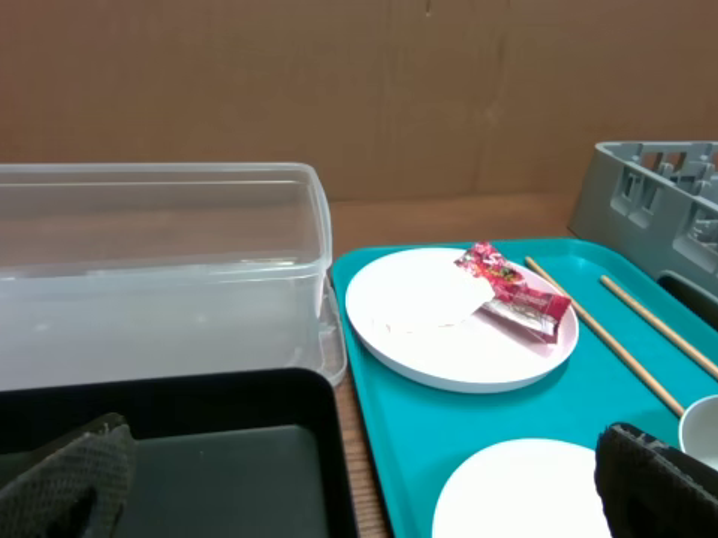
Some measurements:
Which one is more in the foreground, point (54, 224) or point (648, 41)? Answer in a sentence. Between point (54, 224) and point (648, 41), the one that comes first in depth is point (54, 224).
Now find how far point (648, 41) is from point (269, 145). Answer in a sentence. A string stretched from point (269, 145) to point (648, 41) would measure 50.0 cm.
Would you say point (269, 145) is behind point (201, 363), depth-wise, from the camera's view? Yes
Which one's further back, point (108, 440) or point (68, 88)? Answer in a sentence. Of the pair point (108, 440) and point (68, 88), the one farther out is point (68, 88).
